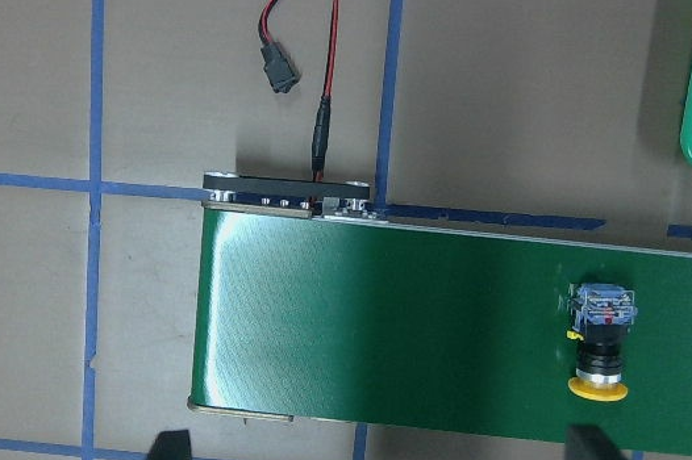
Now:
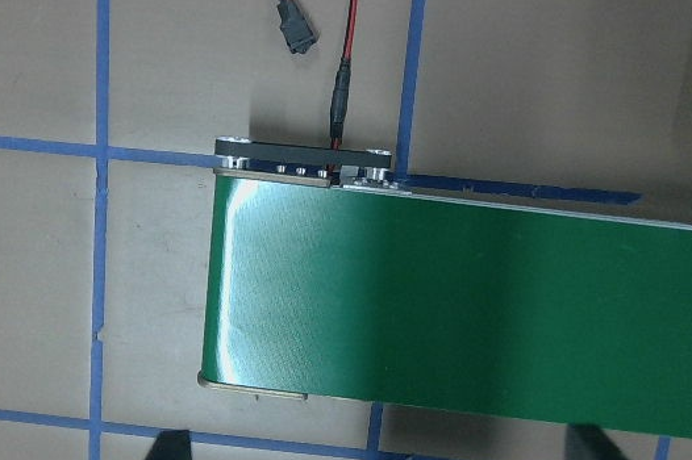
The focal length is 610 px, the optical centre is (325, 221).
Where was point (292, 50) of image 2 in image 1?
[275, 90]
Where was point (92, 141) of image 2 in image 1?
[86, 176]
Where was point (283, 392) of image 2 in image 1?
[270, 414]
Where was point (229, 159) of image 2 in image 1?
[216, 193]
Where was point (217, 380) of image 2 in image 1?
[206, 404]
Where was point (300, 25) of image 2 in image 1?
[283, 66]
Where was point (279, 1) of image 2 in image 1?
[263, 45]
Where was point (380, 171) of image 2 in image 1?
[360, 202]
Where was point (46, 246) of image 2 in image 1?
[41, 277]
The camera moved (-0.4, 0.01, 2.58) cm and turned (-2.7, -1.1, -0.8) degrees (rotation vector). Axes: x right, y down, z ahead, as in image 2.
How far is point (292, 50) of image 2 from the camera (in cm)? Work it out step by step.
Match in image 1: (275, 90)
Lens distortion: small
Without the rotation = (275, 90) rotated by (2.7, 1.1, 0.8) degrees = (288, 59)
Parallax in y = 59 - 50 = 9 px, too small to triangulate
Depth ≈ 45.8 cm
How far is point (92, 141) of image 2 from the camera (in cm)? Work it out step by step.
Match in image 1: (86, 176)
Lens distortion: small
Without the rotation = (86, 176) rotated by (2.7, 1.1, 0.8) degrees = (99, 144)
Parallax in x = 99 - 92 = 7 px, too small to triangulate
Depth ≈ 48.8 cm
